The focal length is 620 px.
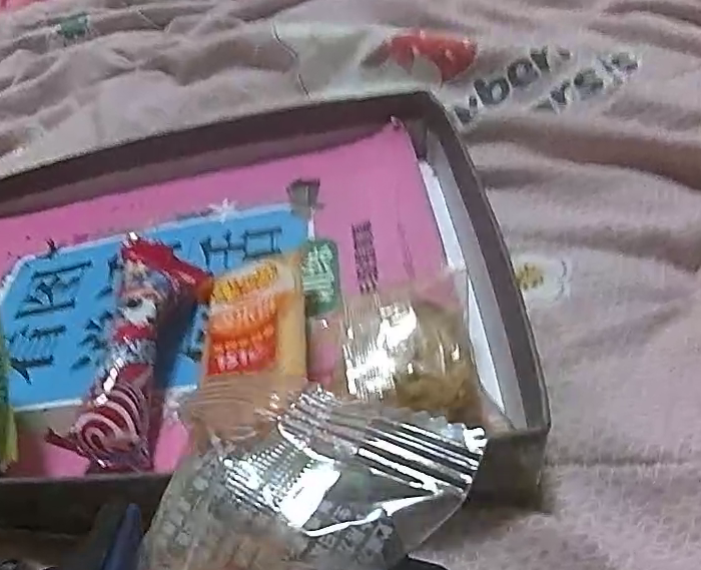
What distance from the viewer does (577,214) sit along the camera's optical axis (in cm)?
26.5

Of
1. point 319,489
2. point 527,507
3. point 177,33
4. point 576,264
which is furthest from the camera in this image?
point 177,33

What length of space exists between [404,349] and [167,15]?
1.760ft

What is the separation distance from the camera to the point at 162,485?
0.158 m

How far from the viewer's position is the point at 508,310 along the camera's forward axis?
0.669 feet

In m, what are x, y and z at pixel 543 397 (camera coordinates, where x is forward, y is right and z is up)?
(0.160, 0.053, -0.029)

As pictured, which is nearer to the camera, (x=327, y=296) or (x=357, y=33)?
(x=327, y=296)

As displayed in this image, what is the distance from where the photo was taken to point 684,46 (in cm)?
36.5

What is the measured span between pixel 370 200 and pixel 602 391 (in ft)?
0.487

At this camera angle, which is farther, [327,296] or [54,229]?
[54,229]

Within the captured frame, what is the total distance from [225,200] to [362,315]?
15.1cm

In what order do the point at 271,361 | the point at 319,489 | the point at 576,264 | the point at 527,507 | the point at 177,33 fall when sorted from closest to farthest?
the point at 319,489
the point at 527,507
the point at 271,361
the point at 576,264
the point at 177,33

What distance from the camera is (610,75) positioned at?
31.4 centimetres

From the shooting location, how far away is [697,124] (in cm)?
27.7

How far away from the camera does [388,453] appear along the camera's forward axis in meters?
0.105

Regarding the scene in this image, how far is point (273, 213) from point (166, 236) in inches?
2.20

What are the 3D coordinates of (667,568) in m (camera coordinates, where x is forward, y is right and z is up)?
(0.132, 0.085, -0.069)

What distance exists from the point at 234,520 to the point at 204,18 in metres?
0.551

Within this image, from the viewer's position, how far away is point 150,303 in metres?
0.220

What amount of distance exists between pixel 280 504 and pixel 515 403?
0.108 meters

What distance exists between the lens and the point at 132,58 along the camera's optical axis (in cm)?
51.7

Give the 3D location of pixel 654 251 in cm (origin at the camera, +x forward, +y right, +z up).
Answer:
(24.3, 13.2, 1.7)

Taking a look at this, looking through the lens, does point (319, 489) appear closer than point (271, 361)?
Yes
